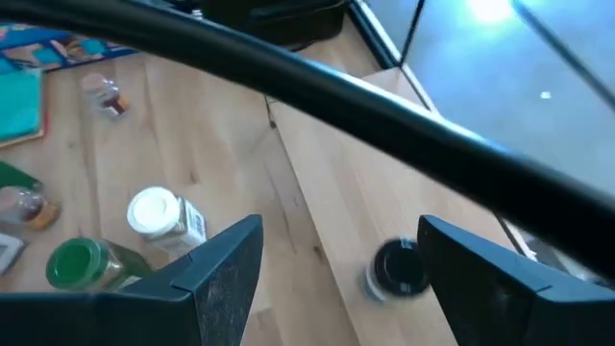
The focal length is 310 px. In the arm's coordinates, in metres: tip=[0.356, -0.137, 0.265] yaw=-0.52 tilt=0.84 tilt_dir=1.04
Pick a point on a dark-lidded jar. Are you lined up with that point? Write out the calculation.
Dark-lidded jar: pixel (396, 269)
Going straight down, the gripper lands at: (320, 302)
Gap right in the picture ≈ 0.049 m
Gap up in the picture ≈ 0.009 m
Picture right, in the arm's axes = (cos(yaw), sin(yaw)) = (cos(-0.52), sin(-0.52)) = (0.868, -0.497)
Picture up, in the arm's axes = (-sin(yaw), cos(yaw)) = (0.497, 0.868)
Move = gap right · picture right + gap up · picture up = 0.049 · (0.868, -0.497) + 0.009 · (0.497, 0.868) = (0.047, -0.017) m
New position = tip + move = (0.356, -0.137) + (0.047, -0.017) = (0.403, -0.154) m
Length of the move = √(0.047² + (-0.017)²) = 0.050 m
Lined up (within 0.02 m)? 0.050 ≥ 0.02, so no
